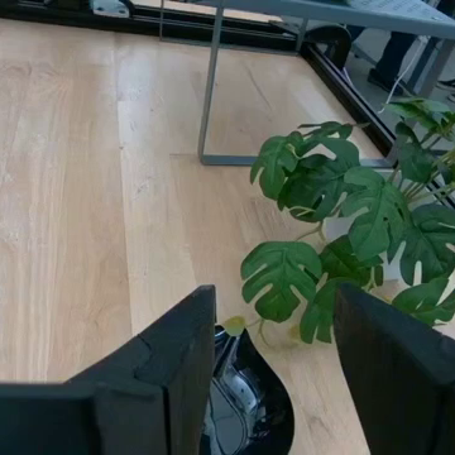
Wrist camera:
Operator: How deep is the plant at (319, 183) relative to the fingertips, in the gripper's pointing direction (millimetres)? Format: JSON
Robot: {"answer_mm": 169}
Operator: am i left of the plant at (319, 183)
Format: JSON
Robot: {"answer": true}
